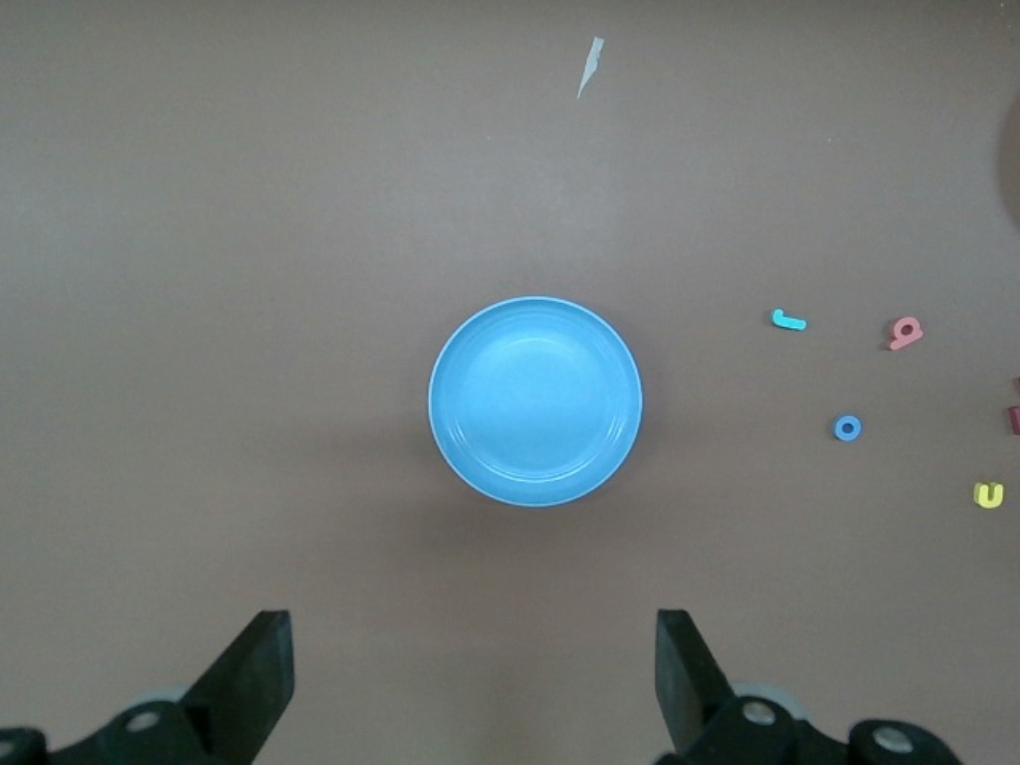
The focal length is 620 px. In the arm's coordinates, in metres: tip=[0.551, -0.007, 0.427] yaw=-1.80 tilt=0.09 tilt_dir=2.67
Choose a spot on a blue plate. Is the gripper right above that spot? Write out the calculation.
Blue plate: pixel (536, 383)
Where the gripper would land: (514, 374)
Error right in the image ≈ 0.021 m
Error up in the image ≈ -0.010 m
Image right, in the arm's axes = (cos(yaw), sin(yaw)) = (cos(-1.80), sin(-1.80)) = (-0.227, -0.974)
Image up, in the arm's axes = (-sin(yaw), cos(yaw)) = (0.974, -0.227)
Move = error right * image right + error up * image up = 0.021 * (-0.227, -0.974) + (-0.010) * (0.974, -0.227) = (-0.015, -0.018) m
Target = tip + move = (0.551, -0.007) + (-0.015, -0.018) = (0.536, -0.025) m
Length of the move = sqrt((-0.015)^2 + (-0.018)^2) = 0.023 m
Lined up (within 0.02 m)? 0.023 >= 0.02, so no
